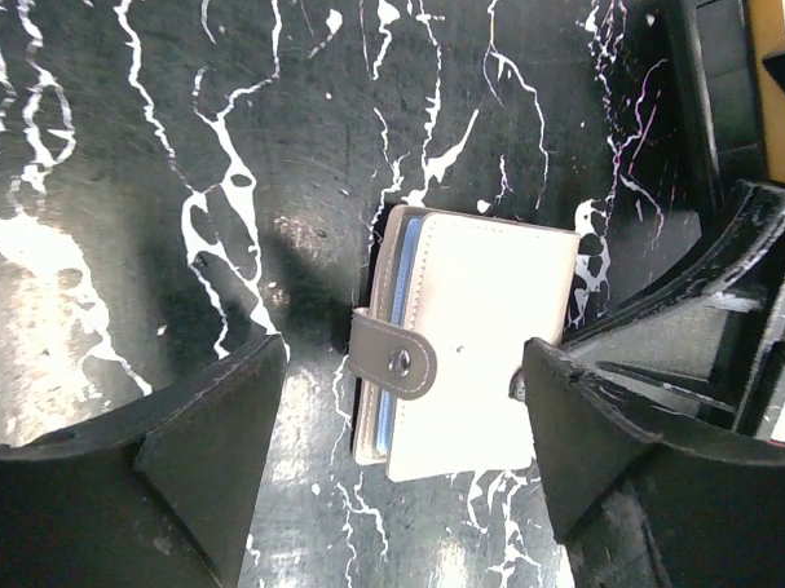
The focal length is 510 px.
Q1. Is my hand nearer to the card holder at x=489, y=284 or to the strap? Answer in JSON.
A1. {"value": "strap"}

